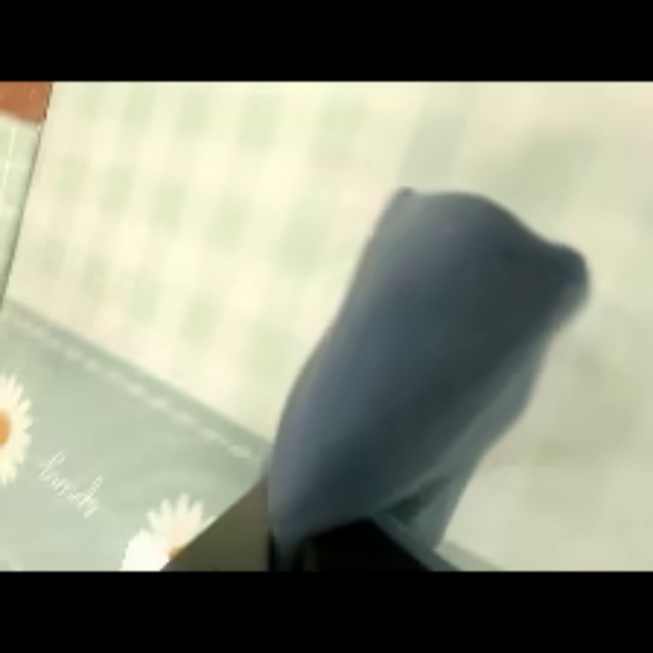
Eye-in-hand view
Prompt: Calculate the distance from point column 18, row 517 to point column 45, row 217.
A: 13.9 cm B: 20.8 cm C: 46.7 cm D: 31.2 cm
Response: D: 31.2 cm

Prompt: Can you tell if point column 132, row 246 is closer to the camera than point column 225, row 552?
A: No B: Yes
Response: A: No

Prompt: Compare the depth of point column 18, row 517 and point column 601, row 255; which is closer to the camera?
A: point column 18, row 517 B: point column 601, row 255
Response: B: point column 601, row 255

Prompt: Tell me if point column 45, row 217 is nearer to the camera than 200 cm.
A: Yes B: No
Response: A: Yes

Prompt: From the camera, how far is point column 18, row 234?
A: 27.8 cm B: 44.5 cm C: 71.2 cm
Response: C: 71.2 cm

Prompt: What's the camera's distance to point column 438, row 150?
A: 41.0 cm B: 29.2 cm
Response: A: 41.0 cm

